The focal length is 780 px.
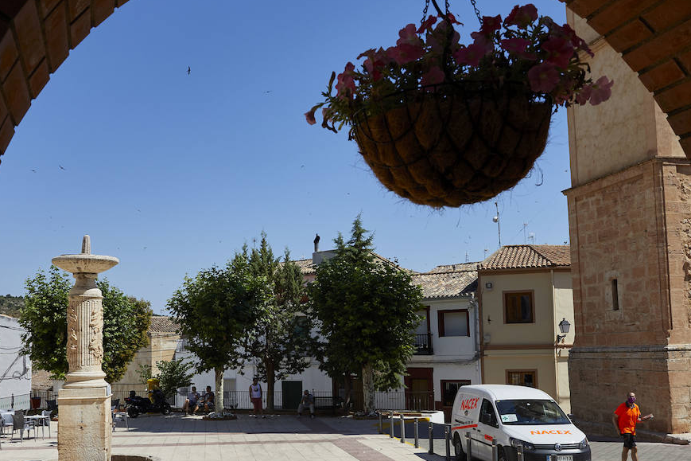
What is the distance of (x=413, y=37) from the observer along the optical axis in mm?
2786

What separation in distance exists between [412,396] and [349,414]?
6156mm

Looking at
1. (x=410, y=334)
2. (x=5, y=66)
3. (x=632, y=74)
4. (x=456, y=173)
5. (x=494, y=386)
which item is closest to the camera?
(x=5, y=66)

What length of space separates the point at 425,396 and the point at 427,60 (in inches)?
1495

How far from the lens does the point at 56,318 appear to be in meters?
30.0

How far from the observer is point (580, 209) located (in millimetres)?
23244

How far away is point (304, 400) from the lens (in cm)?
3717

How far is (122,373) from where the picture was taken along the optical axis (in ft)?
114

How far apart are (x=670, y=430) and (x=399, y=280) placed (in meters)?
14.3

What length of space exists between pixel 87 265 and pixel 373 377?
21.8 meters

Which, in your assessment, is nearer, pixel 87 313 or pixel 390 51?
pixel 390 51

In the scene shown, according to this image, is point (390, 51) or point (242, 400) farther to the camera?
point (242, 400)

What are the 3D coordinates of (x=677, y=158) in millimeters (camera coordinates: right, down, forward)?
(8670, -1881, 20123)

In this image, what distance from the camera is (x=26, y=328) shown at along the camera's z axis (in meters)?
31.9

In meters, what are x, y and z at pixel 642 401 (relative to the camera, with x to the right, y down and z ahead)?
(7.76, 4.46, 19.94)

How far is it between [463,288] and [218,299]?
14.3 m

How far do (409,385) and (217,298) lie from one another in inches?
507

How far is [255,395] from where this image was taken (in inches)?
1466

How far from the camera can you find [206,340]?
108ft

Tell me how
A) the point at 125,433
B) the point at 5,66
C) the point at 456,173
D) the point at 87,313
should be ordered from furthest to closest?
the point at 125,433 → the point at 87,313 → the point at 456,173 → the point at 5,66

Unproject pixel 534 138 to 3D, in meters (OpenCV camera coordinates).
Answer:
(0.66, -0.32, 2.70)

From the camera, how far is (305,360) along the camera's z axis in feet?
136
